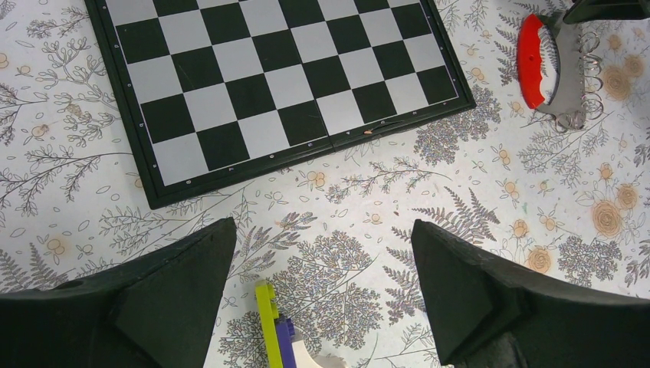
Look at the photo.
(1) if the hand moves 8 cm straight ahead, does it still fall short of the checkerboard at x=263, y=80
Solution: Yes
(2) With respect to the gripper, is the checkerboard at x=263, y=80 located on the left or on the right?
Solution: left
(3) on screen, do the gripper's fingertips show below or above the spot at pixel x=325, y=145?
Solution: Below
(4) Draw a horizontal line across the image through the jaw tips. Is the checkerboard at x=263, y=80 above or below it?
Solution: Above
